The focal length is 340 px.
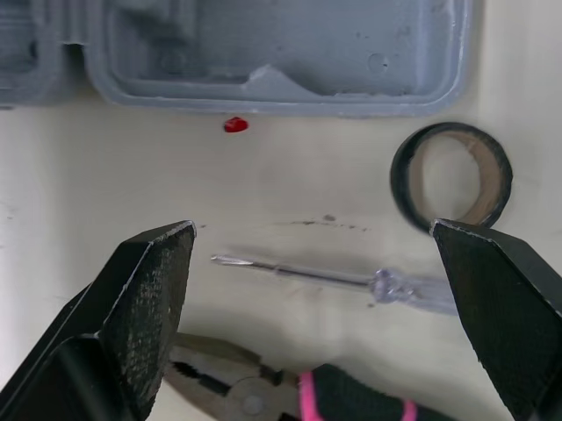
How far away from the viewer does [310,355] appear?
0.14 metres

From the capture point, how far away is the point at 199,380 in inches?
5.01

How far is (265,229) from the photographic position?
135 mm

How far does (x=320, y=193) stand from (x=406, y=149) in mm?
36

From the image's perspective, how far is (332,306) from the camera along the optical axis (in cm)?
13.9

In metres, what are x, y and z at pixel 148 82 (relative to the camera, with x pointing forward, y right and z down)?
(0.113, -0.043, -0.042)

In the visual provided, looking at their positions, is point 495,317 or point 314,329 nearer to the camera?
point 495,317

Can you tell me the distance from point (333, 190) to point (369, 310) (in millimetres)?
50

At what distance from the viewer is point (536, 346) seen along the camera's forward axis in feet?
0.20

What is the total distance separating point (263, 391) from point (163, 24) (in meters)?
0.14

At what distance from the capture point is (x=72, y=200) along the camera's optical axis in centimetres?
13.3

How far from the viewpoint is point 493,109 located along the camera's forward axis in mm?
127

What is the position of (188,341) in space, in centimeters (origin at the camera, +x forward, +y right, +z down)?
(13.1, -3.5, 5.0)

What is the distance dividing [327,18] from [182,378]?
0.466 ft

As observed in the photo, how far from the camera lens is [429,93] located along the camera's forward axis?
0.12m

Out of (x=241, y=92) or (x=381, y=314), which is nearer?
(x=241, y=92)

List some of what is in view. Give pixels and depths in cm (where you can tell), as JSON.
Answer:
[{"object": "black tape roll", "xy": [450, 176], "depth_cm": 13.1}, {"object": "clear-handled screwdriver", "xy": [351, 279]}]
